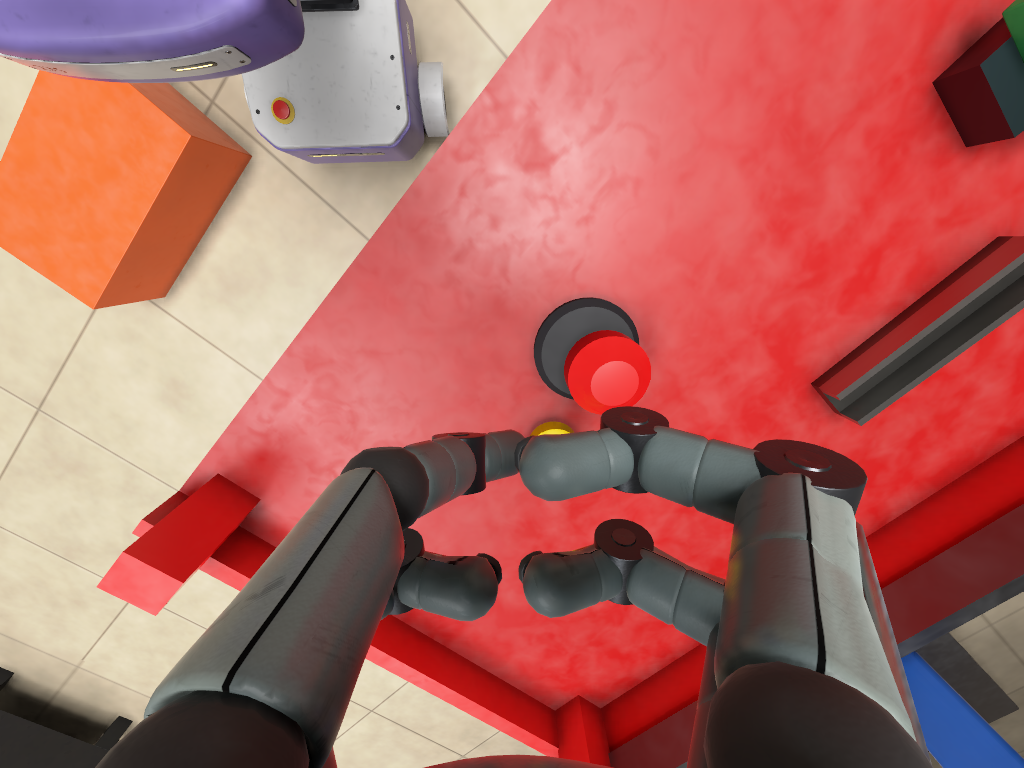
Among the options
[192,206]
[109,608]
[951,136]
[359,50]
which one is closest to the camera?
[951,136]

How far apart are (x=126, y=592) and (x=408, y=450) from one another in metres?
0.46

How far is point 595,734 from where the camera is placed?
0.57 m

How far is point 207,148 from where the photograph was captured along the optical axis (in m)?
0.89

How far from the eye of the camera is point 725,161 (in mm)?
343

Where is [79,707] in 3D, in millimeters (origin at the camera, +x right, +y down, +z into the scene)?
(-2095, 1567, 1836)

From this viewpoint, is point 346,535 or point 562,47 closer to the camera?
point 346,535

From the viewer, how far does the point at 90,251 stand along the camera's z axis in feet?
2.98

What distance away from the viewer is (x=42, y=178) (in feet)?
2.80

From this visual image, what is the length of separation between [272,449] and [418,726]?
227.8 centimetres

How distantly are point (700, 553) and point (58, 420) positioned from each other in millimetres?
1977

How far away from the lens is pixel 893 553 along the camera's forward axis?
47.3 centimetres

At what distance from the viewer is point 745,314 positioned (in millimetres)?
393

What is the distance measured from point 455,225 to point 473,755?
2753 millimetres

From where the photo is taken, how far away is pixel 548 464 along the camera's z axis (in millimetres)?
82

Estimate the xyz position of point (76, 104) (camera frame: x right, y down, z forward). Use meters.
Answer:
(-0.927, -0.595, 0.807)

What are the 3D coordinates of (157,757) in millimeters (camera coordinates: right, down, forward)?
(-31, 33, 33)

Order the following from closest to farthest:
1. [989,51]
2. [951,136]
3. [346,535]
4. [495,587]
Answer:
[346,535] → [495,587] → [989,51] → [951,136]

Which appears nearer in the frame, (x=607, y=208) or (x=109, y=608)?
(x=607, y=208)

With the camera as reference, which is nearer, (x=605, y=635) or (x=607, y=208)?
(x=607, y=208)

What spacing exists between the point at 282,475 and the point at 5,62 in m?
1.45

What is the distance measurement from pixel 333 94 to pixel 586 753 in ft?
4.09

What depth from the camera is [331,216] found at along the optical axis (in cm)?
109.5
